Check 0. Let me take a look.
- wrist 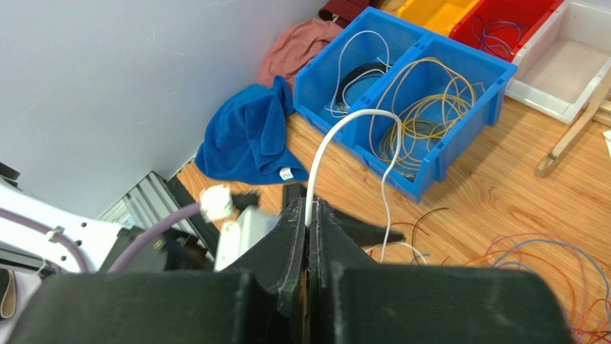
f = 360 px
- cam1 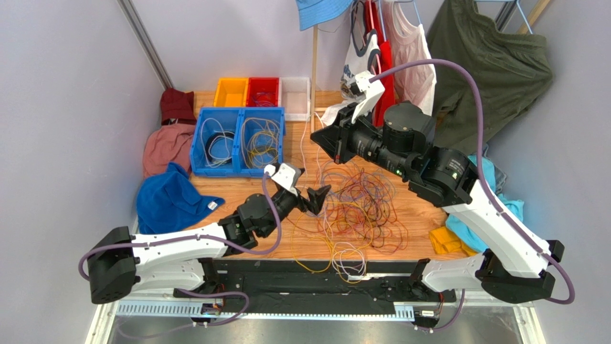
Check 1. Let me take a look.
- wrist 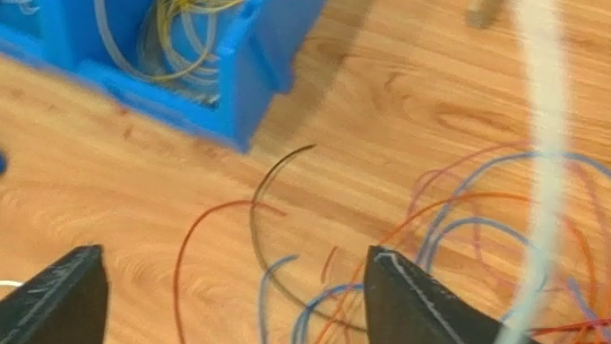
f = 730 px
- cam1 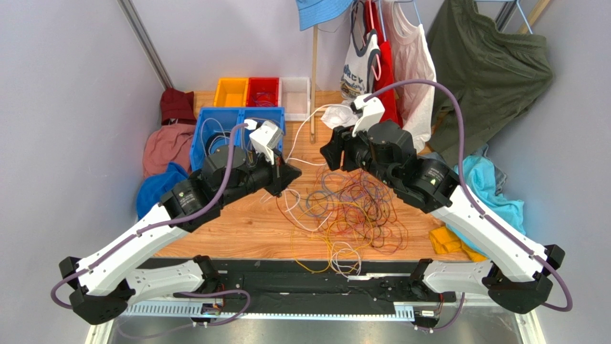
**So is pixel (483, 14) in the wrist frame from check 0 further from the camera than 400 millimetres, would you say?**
yes

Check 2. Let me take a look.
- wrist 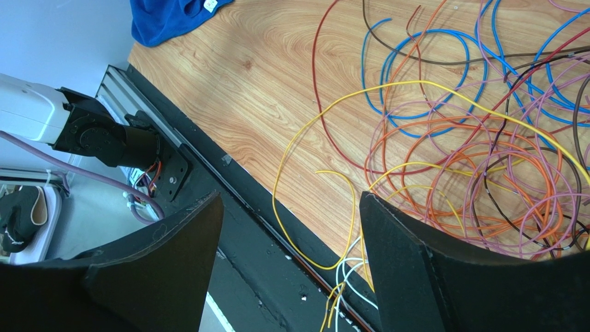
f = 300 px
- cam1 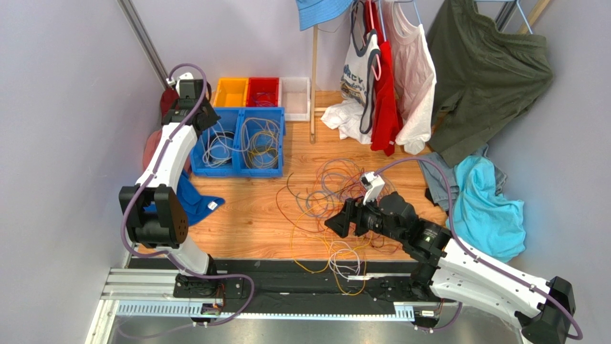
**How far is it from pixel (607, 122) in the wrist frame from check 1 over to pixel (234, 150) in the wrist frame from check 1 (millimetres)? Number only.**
252

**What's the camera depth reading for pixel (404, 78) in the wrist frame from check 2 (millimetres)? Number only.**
281

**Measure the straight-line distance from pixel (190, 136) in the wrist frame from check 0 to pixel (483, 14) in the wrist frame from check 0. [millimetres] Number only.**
671

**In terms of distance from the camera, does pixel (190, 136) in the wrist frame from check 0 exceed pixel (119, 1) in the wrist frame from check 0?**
yes

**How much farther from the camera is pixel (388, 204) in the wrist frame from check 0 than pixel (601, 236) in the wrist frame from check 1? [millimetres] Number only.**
133

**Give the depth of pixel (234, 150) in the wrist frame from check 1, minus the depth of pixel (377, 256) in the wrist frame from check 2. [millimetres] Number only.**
420

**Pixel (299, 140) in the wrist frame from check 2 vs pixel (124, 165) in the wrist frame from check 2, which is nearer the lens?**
pixel (299, 140) in the wrist frame from check 2

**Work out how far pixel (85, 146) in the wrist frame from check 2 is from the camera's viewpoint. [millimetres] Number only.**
379

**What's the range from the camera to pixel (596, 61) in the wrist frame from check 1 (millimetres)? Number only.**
512

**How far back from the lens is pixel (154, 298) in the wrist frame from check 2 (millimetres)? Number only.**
77

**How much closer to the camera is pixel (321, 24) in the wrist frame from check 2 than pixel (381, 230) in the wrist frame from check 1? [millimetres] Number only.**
156

